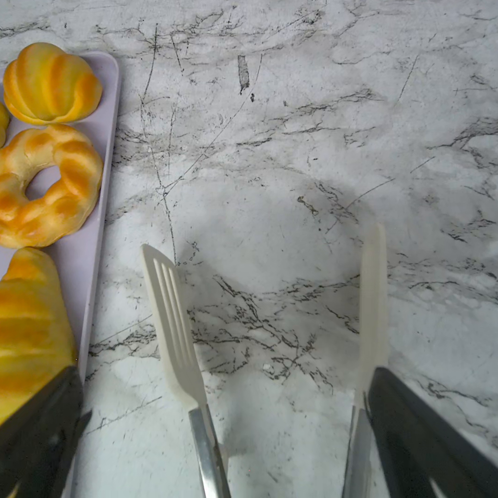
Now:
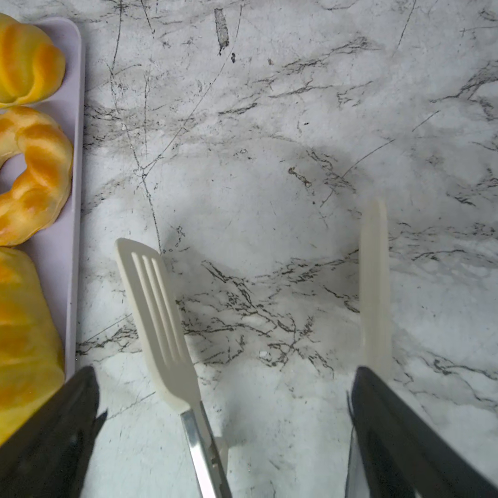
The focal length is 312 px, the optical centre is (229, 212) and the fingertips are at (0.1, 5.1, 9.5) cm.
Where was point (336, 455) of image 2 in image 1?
[333, 470]
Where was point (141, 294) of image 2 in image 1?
[160, 297]
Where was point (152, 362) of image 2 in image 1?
[167, 359]
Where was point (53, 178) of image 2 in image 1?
[83, 188]
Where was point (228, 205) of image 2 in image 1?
[240, 226]
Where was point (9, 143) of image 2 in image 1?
[46, 155]
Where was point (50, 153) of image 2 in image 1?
[83, 166]
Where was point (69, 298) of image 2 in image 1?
[87, 300]
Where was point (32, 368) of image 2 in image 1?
[50, 359]
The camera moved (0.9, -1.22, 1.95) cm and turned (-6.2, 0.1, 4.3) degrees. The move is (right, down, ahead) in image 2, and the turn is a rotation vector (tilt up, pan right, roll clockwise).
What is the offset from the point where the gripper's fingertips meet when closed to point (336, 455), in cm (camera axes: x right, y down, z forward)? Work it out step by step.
Same point in image 1: (333, 470)
Lens distortion: small
With the camera's turn undone = (333, 470) rotated by (6.2, -0.1, -4.3) degrees = (341, 410)
Disparity in y = 410 - 455 = -45 px
Pixels from centre = 410 - 212 = 198 px
Depth = (focal length * move down - pixels from centre * move ahead) / disparity = (312 * (-1.22) - 198 * 1.95) / (-45) = (-380.64 - 386.1) / (-45) = -766.74 / (-45) = 17.0 cm
Right of the camera ~ 5.9 cm
Down from the camera ~ 12.4 cm
From the fingertips = (right, down, depth) - fingertips = (5.9, 12.4, 17.0) - (0.1, 5.1, 9.5) = (5.8, 7.3, 7.5) cm
Would closing now pinch that exact spot? no
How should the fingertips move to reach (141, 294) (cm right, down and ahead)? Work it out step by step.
Same point in image 1: (160, 297)
Lens distortion: small
With the camera's turn undone = (160, 297) rotated by (6.2, -0.1, -4.3) degrees = (166, 266)
Disparity in y = 266 - 294 = -28 px
Pixels from centre = 266 - 212 = 54 px
Depth = (focal length * move down - pixels from centre * move ahead) / disparity = (312 * (-1.22) - 54 * 1.95) / (-28) = (-380.64 - 105.3) / (-28) = -485.94 / (-28) = 17.4 cm
Right of the camera ~ -4.9 cm
Down from the camera ~ 4.3 cm
From the fingertips = (right, down, depth) - fingertips = (-4.9, 4.3, 17.4) - (0.1, 5.1, 9.5) = (-5.0, -0.8, 7.9) cm
Would closing now pinch that exact spot? no
